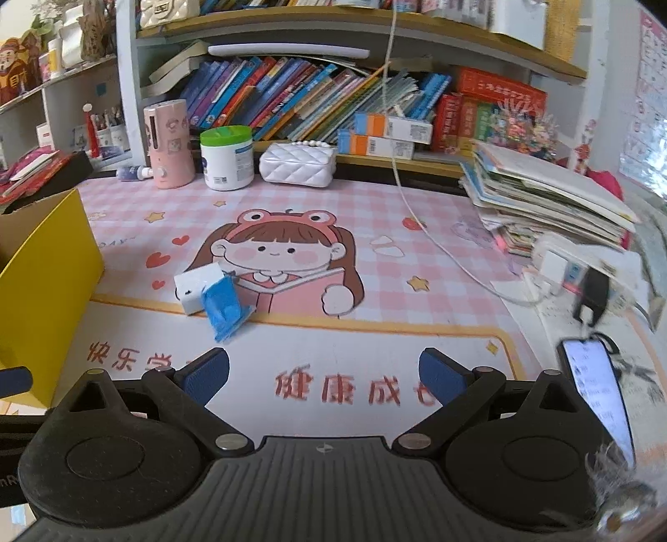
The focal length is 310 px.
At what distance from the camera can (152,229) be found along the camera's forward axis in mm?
417

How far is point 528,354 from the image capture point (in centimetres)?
26.7

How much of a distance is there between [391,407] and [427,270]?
0.628ft

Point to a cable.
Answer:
[437, 243]

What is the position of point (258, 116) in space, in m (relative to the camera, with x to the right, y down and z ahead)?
(-0.138, -0.343, 0.591)

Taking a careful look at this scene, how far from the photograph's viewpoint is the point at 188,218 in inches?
17.46

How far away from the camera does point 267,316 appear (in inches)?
11.85

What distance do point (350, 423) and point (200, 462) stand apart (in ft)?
0.63

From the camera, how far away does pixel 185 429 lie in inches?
2.36

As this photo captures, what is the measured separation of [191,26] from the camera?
0.41 m

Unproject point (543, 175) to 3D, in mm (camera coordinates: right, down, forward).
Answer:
(314, -145, 343)

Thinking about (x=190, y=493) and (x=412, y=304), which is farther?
(x=412, y=304)

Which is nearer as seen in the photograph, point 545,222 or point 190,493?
point 190,493

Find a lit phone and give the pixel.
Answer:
(596, 388)

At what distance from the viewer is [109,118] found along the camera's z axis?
69.4 cm

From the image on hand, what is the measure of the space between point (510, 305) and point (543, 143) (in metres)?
0.44

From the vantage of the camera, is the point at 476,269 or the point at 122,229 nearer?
the point at 476,269

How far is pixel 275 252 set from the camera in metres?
0.38

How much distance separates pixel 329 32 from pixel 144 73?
413mm
